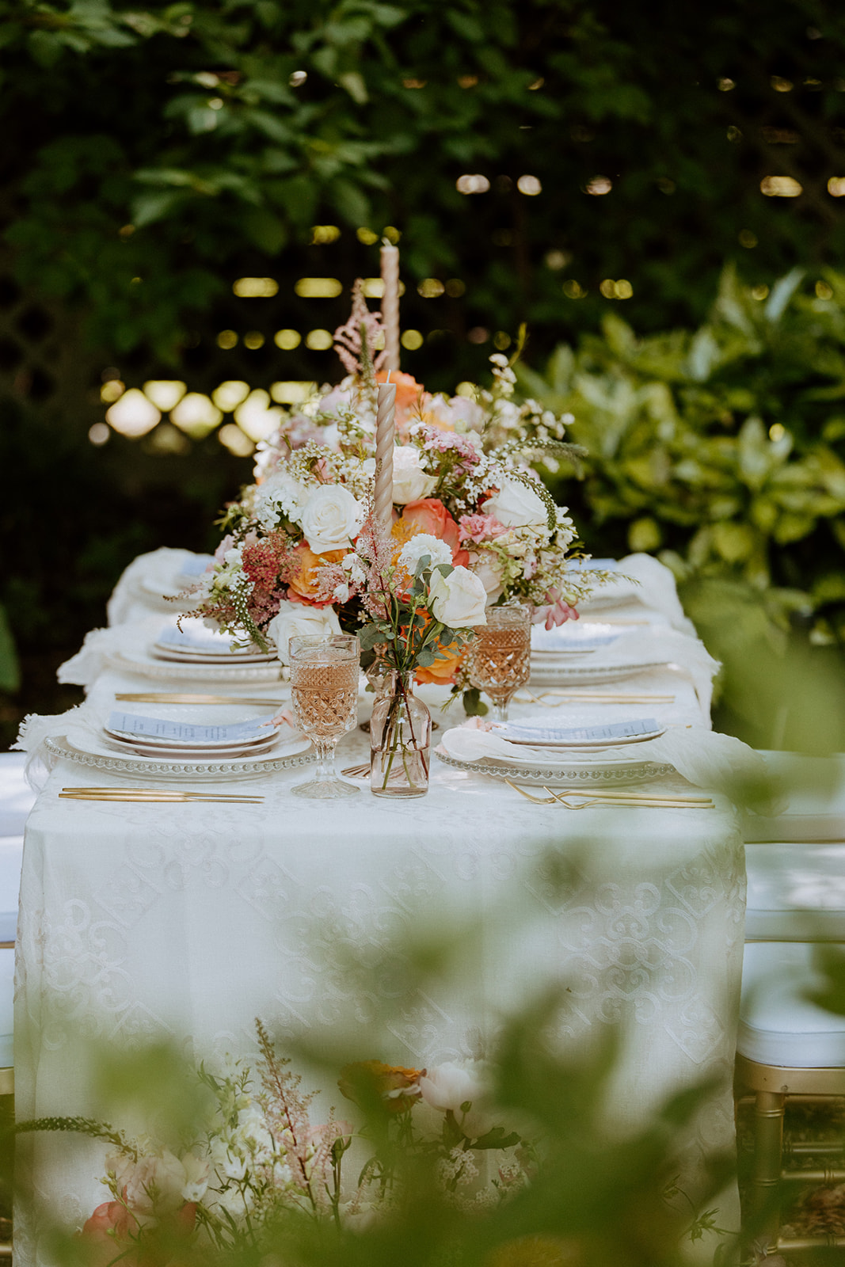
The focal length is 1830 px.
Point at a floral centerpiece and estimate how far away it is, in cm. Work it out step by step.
Location: (426, 538)
Edge pixels: (202, 580), (574, 459)
Apparent size = √((574 - 202)² + (580 - 459)²) = 391 px
True size ≈ 50.1 cm
Distance = focal length · true size / apparent size = 1830 · 50.1 / 391 = 234.5 cm
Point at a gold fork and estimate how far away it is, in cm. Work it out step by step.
Location: (614, 800)
Edge pixels: (507, 782), (715, 808)
Apparent size = √((715 - 507)² + (808 - 782)²) = 210 px
True size ≈ 23.7 cm
Distance = focal length · true size / apparent size = 1830 · 23.7 / 210 = 206.5 cm
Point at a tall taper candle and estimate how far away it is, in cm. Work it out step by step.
Location: (384, 454)
Edge pixels: (382, 530), (386, 383)
Apparent size = √((386 - 382)² + (530 - 383)²) = 147 px
True size ≈ 17.5 cm
Distance = focal length · true size / apparent size = 1830 · 17.5 / 147 = 217.9 cm
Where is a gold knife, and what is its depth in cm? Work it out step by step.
Location: (196, 700)
Edge pixels: (114, 696), (289, 702)
Apparent size = √((289 - 114)² + (702 - 696)²) = 175 px
True size ≈ 24.2 cm
Distance = focal length · true size / apparent size = 1830 · 24.2 / 175 = 253.1 cm
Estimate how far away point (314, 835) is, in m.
2.014
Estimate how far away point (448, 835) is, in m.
2.013
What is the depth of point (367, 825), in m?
2.027
